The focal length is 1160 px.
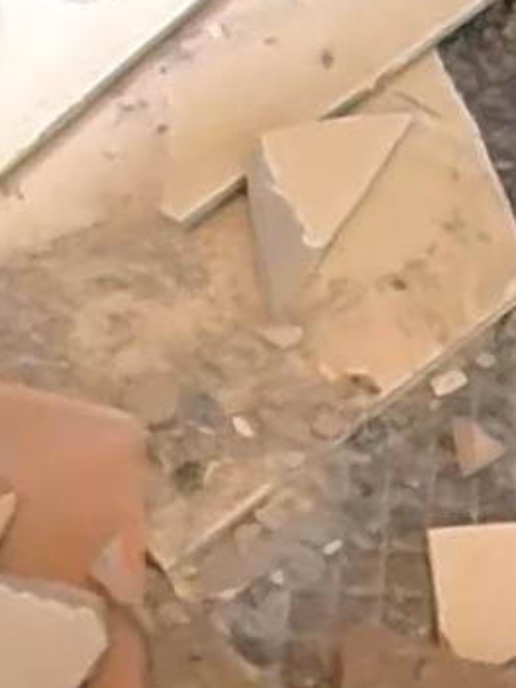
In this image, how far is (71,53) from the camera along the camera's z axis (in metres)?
0.78

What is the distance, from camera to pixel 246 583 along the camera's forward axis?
586 millimetres

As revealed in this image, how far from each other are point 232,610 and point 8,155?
320 mm

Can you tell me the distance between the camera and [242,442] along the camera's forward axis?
62.0cm

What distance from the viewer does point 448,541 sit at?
0.57m

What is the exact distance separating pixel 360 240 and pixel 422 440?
12.9cm

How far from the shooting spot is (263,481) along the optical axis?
61.0 centimetres

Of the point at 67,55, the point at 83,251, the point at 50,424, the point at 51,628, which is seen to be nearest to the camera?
the point at 51,628

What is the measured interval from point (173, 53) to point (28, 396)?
29.2cm

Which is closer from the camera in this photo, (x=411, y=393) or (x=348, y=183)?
(x=411, y=393)

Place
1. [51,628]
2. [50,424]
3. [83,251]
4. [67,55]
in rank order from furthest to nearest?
1. [67,55]
2. [83,251]
3. [50,424]
4. [51,628]

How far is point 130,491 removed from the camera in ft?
1.99

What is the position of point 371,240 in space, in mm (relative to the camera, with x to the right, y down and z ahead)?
(67, -61, 680)

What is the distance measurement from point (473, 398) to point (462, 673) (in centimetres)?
15.5

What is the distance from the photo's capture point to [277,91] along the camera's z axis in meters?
0.74

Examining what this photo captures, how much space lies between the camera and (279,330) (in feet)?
2.14

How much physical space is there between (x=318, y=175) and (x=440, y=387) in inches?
6.14

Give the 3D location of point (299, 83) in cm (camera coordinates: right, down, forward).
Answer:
(2.6, -17.0, 74.7)

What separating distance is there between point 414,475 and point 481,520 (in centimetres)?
4.4

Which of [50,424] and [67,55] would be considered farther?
[67,55]

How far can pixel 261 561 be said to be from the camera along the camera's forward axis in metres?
0.59

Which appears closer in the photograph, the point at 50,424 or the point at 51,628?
the point at 51,628

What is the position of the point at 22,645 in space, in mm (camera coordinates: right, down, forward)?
(-101, 129, 537)
